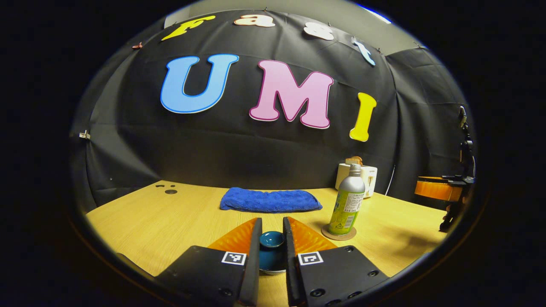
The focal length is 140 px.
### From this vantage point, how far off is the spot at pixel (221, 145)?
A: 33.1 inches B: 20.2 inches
B: 20.2 inches

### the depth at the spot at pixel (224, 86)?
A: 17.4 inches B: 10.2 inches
A: 17.4 inches

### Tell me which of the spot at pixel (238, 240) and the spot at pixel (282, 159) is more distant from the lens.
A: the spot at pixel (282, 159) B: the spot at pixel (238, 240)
A: the spot at pixel (282, 159)

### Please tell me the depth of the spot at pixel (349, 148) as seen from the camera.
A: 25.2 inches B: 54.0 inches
A: 25.2 inches

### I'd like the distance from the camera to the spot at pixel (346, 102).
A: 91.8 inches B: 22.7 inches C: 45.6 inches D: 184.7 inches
B: 22.7 inches

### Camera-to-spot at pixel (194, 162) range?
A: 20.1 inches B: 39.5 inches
A: 20.1 inches

